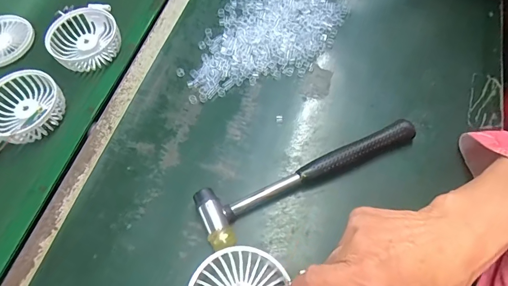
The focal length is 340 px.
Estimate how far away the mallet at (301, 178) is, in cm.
35.2
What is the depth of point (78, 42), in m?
0.438
